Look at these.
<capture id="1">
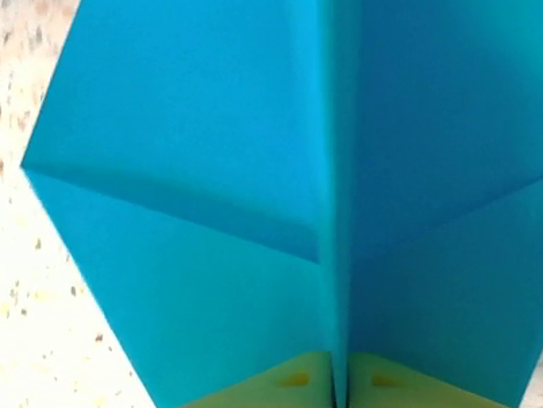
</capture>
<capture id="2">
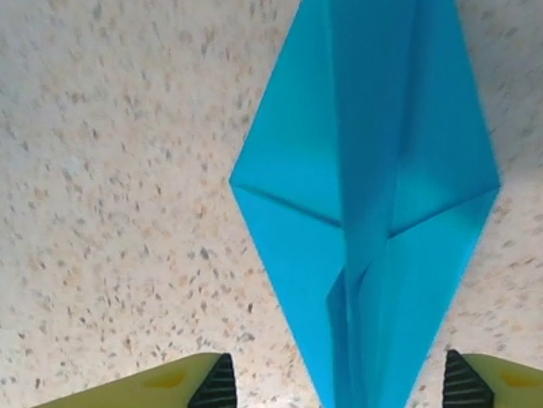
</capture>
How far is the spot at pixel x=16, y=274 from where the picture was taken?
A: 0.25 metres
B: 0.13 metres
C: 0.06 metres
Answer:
A
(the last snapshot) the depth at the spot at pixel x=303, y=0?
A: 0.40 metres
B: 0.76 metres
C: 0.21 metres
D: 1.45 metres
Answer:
C
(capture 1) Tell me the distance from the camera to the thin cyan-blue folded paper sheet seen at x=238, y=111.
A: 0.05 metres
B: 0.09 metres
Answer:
B
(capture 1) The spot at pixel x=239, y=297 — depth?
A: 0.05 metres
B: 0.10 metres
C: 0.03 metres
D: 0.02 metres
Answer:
B
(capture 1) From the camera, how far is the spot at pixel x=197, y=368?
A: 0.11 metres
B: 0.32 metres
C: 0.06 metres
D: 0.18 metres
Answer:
A
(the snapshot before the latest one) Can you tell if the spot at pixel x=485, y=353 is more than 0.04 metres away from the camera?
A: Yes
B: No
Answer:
A
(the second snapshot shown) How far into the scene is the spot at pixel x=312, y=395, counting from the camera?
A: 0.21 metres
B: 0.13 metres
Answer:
A
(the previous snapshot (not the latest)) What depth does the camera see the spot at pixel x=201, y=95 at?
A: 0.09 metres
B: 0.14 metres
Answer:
A
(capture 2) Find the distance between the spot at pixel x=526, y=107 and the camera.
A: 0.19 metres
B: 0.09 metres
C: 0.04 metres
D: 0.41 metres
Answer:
A
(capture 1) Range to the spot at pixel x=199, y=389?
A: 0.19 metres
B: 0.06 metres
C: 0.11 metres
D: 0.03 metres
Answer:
C
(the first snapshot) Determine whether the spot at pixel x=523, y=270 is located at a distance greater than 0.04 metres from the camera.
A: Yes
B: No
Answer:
A
